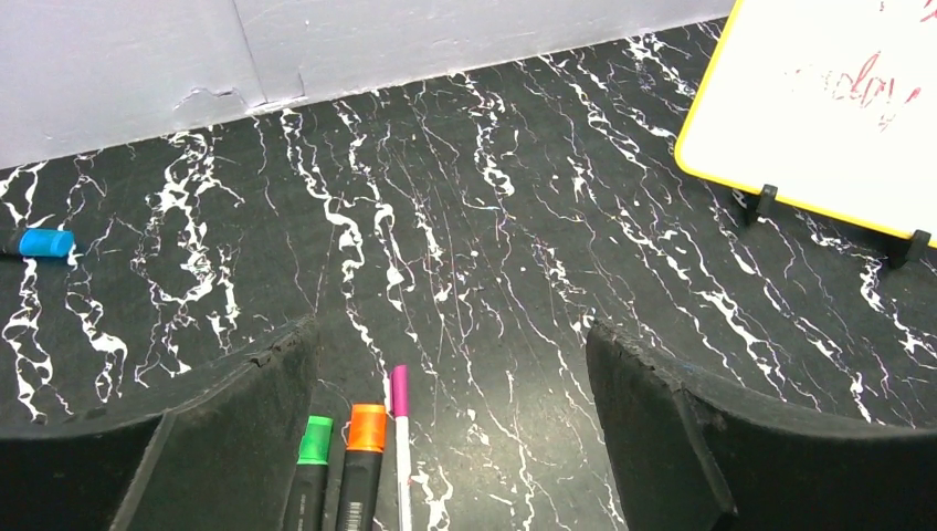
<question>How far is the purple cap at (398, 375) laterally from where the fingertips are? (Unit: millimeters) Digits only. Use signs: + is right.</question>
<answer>-47</answer>
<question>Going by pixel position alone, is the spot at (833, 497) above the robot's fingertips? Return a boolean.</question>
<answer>False</answer>
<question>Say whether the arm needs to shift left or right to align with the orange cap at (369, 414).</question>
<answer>left</answer>
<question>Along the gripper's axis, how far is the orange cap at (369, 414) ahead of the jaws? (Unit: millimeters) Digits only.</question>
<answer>66</answer>
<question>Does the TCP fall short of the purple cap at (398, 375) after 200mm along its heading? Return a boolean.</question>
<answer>False</answer>
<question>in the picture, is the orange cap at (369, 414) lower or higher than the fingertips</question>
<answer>Lower</answer>
